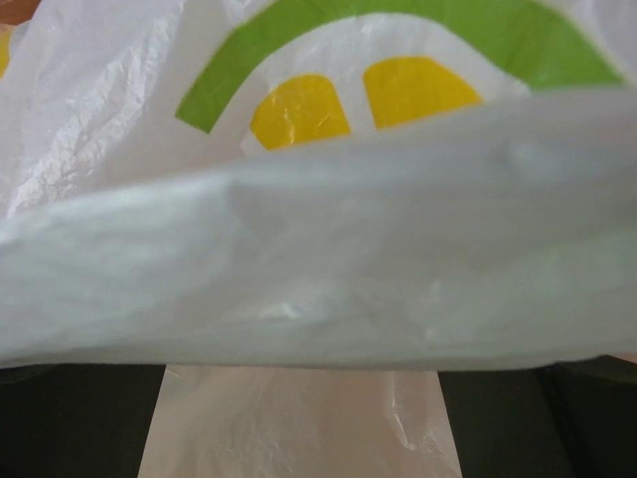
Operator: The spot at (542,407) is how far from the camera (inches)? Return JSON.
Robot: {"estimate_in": 3.0}
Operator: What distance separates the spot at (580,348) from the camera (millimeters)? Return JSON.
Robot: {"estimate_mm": 85}
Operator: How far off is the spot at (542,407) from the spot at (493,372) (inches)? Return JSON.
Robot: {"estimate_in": 0.8}
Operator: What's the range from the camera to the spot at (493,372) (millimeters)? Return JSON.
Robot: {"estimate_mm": 97}
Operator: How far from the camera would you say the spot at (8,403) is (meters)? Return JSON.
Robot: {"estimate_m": 0.064}
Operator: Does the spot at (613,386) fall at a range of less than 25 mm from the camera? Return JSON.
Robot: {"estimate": false}
